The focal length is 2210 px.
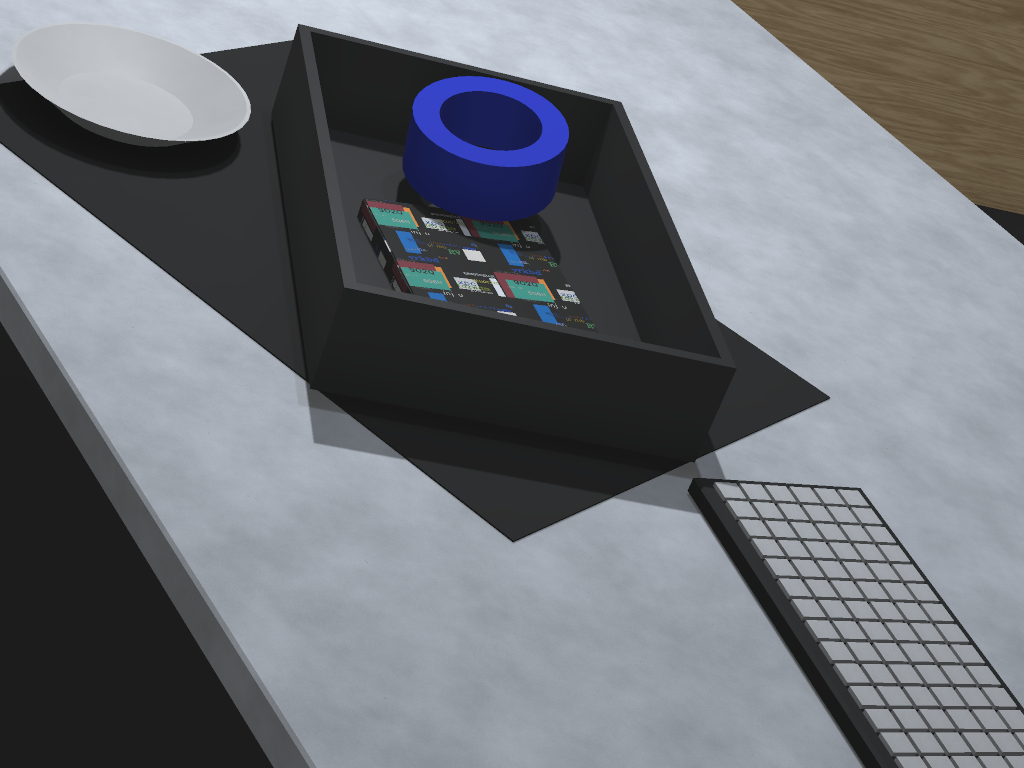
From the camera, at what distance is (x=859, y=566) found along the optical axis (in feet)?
4.475

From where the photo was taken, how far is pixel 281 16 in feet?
6.019

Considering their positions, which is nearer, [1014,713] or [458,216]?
[1014,713]

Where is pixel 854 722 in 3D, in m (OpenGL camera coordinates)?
(0.191, -0.189, -1.230)

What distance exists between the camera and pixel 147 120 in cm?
158.4

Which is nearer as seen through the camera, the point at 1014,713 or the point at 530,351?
the point at 1014,713

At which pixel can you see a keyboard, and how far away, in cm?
[866, 625], 131.0 cm

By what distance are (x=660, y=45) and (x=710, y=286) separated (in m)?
0.469

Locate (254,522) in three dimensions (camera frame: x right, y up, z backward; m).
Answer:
(-0.143, -0.077, -1.227)

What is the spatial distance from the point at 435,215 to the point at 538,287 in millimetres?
99

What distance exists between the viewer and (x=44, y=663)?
2.478 metres

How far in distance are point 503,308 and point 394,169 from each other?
0.212 metres

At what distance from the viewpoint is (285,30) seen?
1.813 m

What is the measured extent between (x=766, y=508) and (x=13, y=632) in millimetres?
1348

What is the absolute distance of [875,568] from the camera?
136.8 centimetres

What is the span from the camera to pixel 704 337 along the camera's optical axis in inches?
56.64

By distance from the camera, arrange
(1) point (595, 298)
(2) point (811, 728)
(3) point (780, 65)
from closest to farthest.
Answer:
(2) point (811, 728) → (1) point (595, 298) → (3) point (780, 65)

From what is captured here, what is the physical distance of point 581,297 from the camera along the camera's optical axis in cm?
157.5
